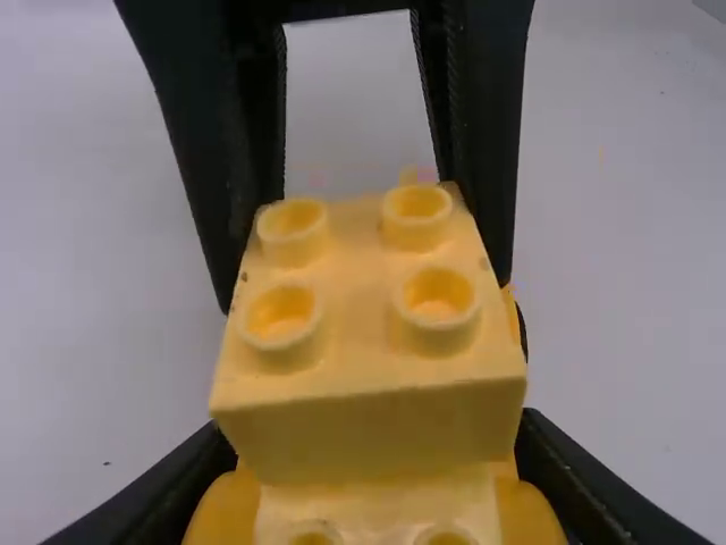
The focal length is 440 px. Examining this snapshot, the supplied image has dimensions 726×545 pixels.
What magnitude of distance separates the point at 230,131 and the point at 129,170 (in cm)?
13.3

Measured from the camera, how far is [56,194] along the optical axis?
0.531 feet

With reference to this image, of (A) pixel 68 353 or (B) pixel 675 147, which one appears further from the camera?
(B) pixel 675 147

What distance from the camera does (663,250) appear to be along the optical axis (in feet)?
0.49

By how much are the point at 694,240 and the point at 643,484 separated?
0.310 ft

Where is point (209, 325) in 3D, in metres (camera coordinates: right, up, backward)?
(-0.046, -0.014, -0.126)

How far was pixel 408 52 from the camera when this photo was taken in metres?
0.25

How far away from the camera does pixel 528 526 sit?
0.200 feet

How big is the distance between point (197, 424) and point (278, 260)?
0.06 metres

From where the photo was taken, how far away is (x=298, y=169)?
0.17 m

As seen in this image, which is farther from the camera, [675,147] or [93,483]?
[675,147]

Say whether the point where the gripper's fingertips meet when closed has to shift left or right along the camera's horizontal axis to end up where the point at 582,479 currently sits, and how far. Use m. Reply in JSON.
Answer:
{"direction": "right", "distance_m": 0.029}

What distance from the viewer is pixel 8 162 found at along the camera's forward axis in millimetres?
174

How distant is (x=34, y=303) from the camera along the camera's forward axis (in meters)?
0.13

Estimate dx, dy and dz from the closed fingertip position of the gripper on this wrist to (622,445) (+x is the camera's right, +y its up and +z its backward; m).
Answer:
(0.060, -0.006, -0.011)

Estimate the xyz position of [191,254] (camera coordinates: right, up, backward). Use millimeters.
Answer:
(-59, 7, -143)

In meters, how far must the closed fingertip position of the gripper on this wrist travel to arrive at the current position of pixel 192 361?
0.06

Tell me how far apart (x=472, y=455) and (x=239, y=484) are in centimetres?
3.5

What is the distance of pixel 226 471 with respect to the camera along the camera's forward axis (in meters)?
0.07

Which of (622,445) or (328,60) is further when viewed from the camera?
(328,60)

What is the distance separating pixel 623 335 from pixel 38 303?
171mm

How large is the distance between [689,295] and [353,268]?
0.404 ft

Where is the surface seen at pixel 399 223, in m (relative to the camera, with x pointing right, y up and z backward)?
(0.004, 0.008, -0.068)

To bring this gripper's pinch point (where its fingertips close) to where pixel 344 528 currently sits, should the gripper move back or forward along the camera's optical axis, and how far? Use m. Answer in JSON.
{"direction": "back", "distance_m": 0.034}

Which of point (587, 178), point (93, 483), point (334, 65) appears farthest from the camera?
point (334, 65)

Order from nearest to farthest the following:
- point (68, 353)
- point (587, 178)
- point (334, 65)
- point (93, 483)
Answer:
point (93, 483) → point (68, 353) → point (587, 178) → point (334, 65)

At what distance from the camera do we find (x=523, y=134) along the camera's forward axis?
19.4 cm
